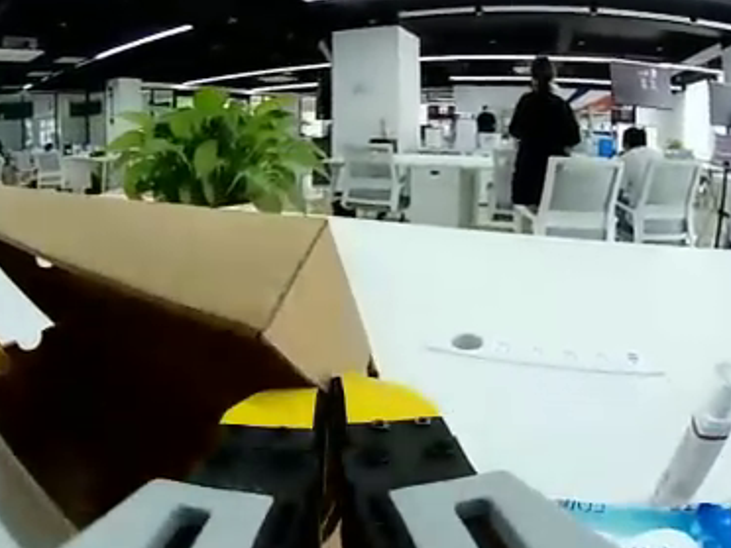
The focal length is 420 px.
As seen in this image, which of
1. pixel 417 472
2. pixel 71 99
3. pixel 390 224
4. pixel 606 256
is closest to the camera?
pixel 417 472

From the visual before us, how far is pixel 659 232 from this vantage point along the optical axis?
2.127 m

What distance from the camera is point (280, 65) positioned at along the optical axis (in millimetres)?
5003

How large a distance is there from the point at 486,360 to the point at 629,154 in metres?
2.409

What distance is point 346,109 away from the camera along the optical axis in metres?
5.235

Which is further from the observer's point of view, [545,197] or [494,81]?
[494,81]

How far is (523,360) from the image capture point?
0.452 m

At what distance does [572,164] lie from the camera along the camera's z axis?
188.3 centimetres

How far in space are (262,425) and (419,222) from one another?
3.336 meters

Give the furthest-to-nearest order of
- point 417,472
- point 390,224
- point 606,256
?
point 390,224 > point 606,256 > point 417,472

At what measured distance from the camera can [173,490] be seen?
61mm

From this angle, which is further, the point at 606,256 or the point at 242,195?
the point at 606,256

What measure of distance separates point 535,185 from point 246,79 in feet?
14.214

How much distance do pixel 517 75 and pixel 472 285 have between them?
560.9cm

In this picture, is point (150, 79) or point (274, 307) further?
point (150, 79)

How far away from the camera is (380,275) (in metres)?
0.724

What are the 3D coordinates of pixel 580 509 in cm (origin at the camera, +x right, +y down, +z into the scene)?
(13.5, 15.4, 20.4)

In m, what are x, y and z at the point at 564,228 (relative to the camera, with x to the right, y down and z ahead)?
(1.065, -0.200, 2.020)

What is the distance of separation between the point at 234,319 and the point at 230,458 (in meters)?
0.030

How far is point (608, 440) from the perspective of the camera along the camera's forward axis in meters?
0.305

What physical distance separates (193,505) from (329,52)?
5872 mm

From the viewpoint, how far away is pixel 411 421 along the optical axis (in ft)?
0.292

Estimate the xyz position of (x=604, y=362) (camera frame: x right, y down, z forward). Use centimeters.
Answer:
(28.1, 11.6, 42.6)
